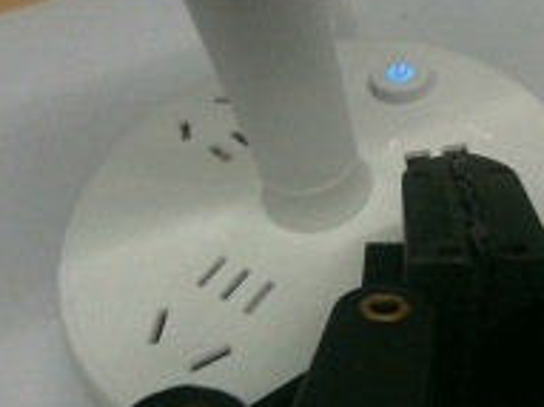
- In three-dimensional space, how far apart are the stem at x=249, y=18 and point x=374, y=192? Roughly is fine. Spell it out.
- Fifty-two millimetres.
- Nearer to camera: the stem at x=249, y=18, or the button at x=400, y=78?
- The stem.
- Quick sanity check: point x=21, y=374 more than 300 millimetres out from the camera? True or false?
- False.
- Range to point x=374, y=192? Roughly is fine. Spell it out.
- One hundred thirty-three millimetres.
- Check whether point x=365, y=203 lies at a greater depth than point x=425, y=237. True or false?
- True.
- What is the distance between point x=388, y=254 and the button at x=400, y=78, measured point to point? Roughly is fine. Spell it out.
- Seventy-two millimetres.
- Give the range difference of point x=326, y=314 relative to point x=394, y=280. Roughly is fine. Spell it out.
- Twenty-seven millimetres.
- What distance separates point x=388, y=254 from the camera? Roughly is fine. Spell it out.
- Ninety-four millimetres.
